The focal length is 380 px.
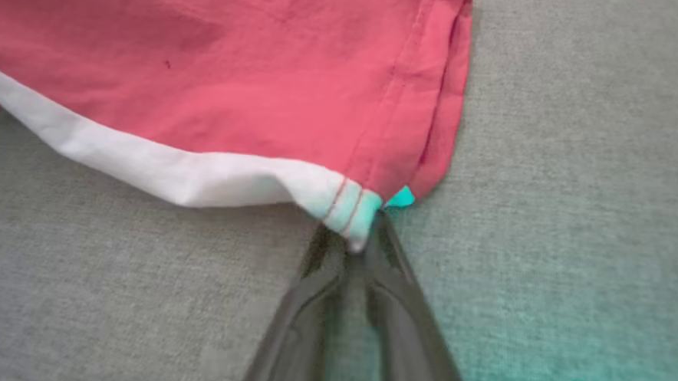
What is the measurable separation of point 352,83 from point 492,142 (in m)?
0.05

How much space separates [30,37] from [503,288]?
0.554 ft

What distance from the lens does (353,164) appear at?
0.349 feet

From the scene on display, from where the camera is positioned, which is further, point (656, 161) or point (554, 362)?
point (656, 161)

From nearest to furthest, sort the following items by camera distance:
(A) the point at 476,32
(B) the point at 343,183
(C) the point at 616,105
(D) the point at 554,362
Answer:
(D) the point at 554,362 → (B) the point at 343,183 → (C) the point at 616,105 → (A) the point at 476,32

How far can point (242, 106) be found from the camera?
0.12 meters

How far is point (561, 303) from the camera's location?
0.09m

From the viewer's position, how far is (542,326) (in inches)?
3.30

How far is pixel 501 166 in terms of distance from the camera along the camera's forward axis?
0.11m

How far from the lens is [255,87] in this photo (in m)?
0.13

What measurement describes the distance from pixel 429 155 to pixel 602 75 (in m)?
0.08

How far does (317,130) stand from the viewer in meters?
0.12

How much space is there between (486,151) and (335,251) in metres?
0.06

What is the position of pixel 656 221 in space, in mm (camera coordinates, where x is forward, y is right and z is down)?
(95, 83, 8)

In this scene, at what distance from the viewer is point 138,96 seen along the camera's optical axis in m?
0.13

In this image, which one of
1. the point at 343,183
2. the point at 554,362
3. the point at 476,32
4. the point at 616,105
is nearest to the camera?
the point at 554,362

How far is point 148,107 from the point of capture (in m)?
0.13

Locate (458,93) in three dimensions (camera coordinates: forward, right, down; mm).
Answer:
(131, 41, -34)

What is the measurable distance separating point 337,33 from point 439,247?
9.2 centimetres

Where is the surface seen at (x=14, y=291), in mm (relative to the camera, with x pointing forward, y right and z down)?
(111, -95, 30)

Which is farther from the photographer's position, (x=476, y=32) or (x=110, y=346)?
(x=476, y=32)

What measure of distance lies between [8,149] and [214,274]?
119 mm
